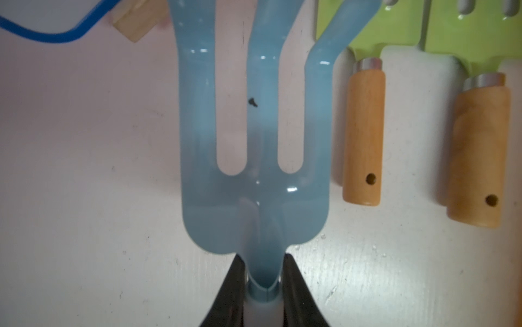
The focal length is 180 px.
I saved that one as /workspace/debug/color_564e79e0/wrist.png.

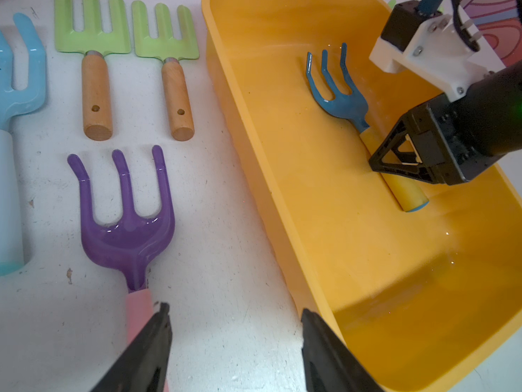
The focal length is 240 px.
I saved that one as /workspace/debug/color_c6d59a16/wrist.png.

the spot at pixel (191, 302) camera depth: 18.5 cm
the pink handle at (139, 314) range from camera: 15.7 cm
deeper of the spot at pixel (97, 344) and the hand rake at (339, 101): the hand rake at (339, 101)
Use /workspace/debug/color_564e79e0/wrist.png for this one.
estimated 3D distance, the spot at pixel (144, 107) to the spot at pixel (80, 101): 5.7 cm
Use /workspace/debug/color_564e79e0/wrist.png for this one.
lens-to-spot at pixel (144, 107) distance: 15.0 cm
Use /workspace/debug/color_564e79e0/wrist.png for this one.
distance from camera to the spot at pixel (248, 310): 7.6 cm
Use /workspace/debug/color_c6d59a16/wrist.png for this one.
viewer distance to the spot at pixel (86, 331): 15.3 cm
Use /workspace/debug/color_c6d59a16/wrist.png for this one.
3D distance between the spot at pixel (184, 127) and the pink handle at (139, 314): 14.4 cm
